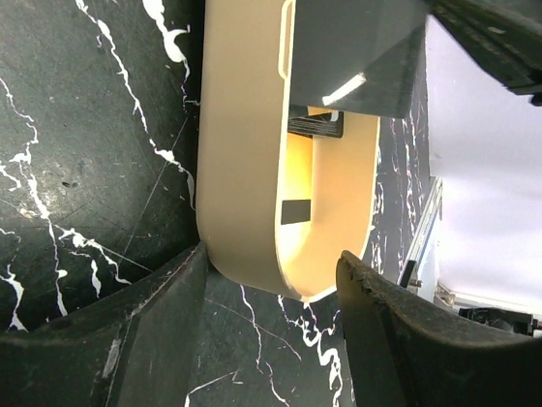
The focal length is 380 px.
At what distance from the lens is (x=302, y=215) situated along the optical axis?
0.700ft

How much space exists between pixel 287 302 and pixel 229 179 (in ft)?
0.394

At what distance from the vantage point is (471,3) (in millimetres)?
132

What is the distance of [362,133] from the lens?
0.690ft

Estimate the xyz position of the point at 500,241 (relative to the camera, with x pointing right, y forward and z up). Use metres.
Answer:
(0.407, 0.661, -0.068)

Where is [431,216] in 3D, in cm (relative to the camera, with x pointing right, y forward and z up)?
(26.3, 61.7, -2.2)

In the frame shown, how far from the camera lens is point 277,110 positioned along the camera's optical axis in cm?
12.1

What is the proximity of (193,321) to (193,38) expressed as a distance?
0.104 metres

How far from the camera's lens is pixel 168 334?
0.329 ft

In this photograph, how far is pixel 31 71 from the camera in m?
0.099

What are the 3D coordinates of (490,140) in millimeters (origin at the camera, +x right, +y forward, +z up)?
(328, 561, 93)

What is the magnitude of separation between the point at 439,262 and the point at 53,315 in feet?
2.479

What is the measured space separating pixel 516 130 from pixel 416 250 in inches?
8.70

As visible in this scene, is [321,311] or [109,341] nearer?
[109,341]

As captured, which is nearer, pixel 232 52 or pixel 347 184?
pixel 232 52

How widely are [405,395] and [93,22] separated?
12.5 centimetres

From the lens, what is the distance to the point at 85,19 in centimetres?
11.0

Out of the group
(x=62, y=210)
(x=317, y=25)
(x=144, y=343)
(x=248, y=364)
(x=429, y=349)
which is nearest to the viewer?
(x=429, y=349)

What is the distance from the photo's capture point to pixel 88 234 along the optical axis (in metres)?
0.116

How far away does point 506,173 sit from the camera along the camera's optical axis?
58.2cm

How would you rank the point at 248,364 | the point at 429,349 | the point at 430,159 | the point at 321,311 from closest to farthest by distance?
1. the point at 429,349
2. the point at 248,364
3. the point at 321,311
4. the point at 430,159

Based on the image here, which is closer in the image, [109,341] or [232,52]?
[109,341]

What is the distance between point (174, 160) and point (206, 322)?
73mm
